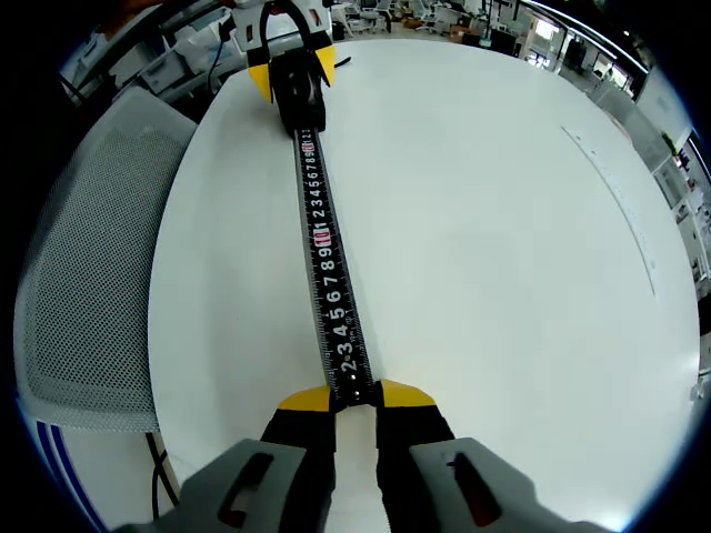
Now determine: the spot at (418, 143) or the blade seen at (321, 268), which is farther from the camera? the spot at (418, 143)
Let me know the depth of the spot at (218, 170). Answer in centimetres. 20.4 cm
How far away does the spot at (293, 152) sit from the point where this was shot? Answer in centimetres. 19.9 cm
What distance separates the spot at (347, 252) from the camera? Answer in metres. 0.157 m
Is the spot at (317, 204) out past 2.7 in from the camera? yep
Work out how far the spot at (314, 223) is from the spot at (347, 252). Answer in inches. 1.1 in
